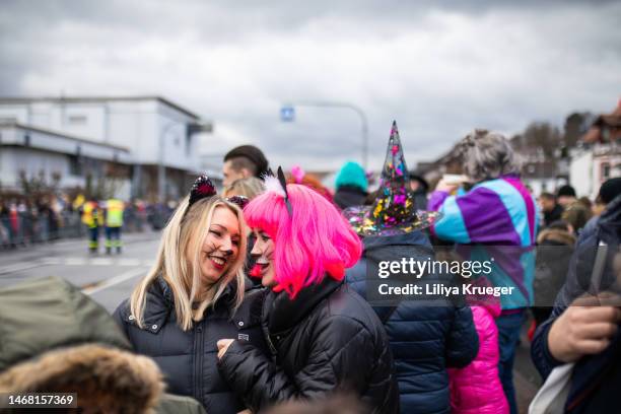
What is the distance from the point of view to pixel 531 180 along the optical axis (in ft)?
147

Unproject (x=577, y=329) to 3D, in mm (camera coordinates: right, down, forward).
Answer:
(610, 279, 1164)

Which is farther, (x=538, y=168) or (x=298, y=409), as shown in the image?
(x=538, y=168)

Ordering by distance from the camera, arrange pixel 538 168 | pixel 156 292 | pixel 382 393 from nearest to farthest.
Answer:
pixel 382 393 < pixel 156 292 < pixel 538 168

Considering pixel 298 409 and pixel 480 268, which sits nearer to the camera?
pixel 298 409

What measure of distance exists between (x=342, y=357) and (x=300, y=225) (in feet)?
1.67

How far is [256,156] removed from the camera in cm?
414

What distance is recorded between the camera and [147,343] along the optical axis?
2.06 meters

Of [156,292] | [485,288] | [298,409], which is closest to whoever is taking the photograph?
[298,409]

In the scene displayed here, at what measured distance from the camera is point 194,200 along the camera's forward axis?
2438 mm

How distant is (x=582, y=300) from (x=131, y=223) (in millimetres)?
30518

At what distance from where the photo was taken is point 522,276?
2986 millimetres

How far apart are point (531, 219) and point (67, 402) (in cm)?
302

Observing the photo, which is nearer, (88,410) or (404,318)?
(88,410)

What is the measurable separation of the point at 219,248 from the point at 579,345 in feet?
5.04

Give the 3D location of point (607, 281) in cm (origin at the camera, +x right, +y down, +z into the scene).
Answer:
(69, 17, 119)

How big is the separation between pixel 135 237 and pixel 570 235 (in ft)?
77.3

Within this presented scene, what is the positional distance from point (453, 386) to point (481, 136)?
1.71m

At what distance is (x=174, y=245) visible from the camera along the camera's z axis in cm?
230

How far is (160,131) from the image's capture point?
6203 centimetres

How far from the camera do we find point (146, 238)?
2495 centimetres

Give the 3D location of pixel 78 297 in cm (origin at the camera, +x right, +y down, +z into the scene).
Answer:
(-58, 23, 128)

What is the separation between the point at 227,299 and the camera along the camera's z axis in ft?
7.34
